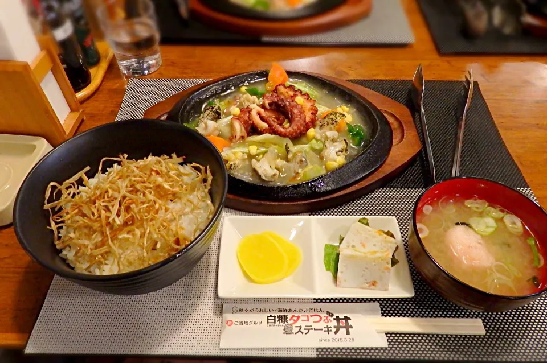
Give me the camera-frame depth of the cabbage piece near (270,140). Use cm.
About 49.3cm
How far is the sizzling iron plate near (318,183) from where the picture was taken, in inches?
About 17.5in
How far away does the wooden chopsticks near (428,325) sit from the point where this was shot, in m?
About 0.371m
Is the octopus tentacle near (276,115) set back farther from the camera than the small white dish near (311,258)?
Yep
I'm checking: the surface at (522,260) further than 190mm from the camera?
Yep
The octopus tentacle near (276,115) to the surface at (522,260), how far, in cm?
About 27.9cm
